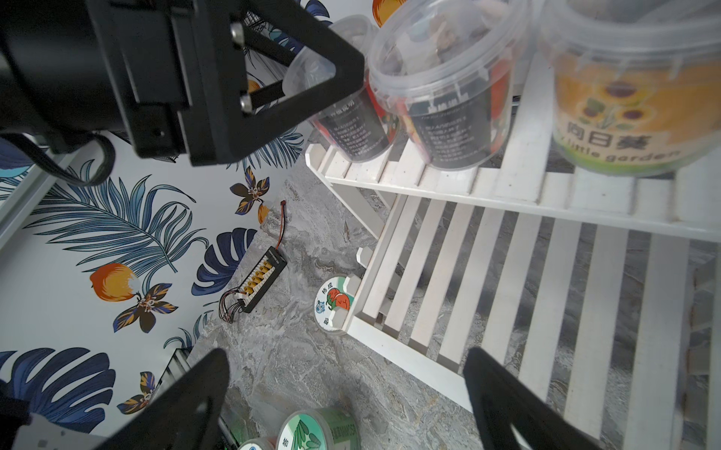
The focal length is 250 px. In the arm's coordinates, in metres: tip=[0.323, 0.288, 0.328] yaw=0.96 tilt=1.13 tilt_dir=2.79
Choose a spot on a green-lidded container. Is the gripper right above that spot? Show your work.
Green-lidded container: pixel (324, 428)
Going straight down, the gripper lands at: (444, 387)
Gap right in the image ≈ -0.167 m
Gap up in the image ≈ -0.037 m
Image right, in the arm's axes = (cos(yaw), sin(yaw)) = (cos(0.96), sin(0.96)) = (0.574, 0.819)
Image up, in the arm's axes = (-sin(yaw), cos(yaw)) = (-0.819, 0.574)
Move = gap right × image right + gap up × image up = -0.167 × (0.574, 0.819) + (-0.037) × (-0.819, 0.574) = (-0.066, -0.158) m
Target = tip + move = (0.323, 0.288) + (-0.066, -0.158) = (0.257, 0.130) m
Length of the move = √((-0.066)² + (-0.158)²) = 0.171 m
Lined up (within 0.02 m)? 0.171 ≥ 0.02, so no
